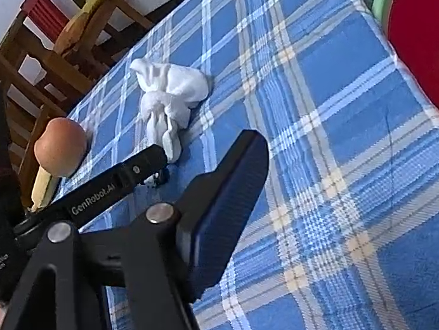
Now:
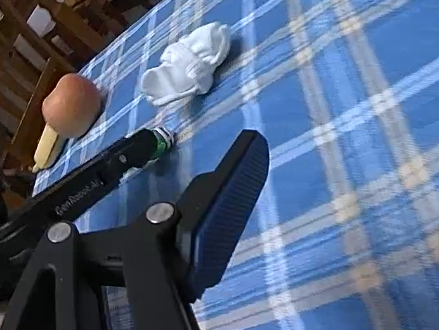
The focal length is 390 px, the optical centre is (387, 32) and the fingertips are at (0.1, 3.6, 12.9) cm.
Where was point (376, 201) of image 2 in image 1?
[305, 211]
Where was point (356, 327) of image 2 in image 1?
[288, 325]
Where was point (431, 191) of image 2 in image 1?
[348, 199]
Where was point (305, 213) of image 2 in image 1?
[251, 223]
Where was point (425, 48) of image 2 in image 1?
[347, 69]
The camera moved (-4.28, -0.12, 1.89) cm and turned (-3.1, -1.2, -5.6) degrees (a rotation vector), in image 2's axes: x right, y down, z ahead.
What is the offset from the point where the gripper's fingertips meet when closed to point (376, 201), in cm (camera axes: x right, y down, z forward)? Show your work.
Match in image 1: (305, 211)
Lens distortion: too large to triangulate
Estimated depth ≈ 17.3 cm
Right of the camera ≈ -0.5 cm
Down from the camera ≈ 8.0 cm
Offset = (right, down, depth) - fingertips = (-0.5, 8.0, 17.3) - (0.1, 3.6, 12.9) = (-0.6, 4.4, 4.4) cm
Between the fingers? no
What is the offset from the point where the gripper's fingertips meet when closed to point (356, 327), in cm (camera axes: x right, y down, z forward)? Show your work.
Match in image 1: (288, 325)
Lens distortion: too large to triangulate
Estimated depth ≈ 13.4 cm
Right of the camera ≈ -1.4 cm
Down from the camera ≈ 12.8 cm
Offset = (right, down, depth) - fingertips = (-1.4, 12.8, 13.4) - (0.1, 3.6, 12.9) = (-1.5, 9.2, 0.5) cm
Between the fingers? no
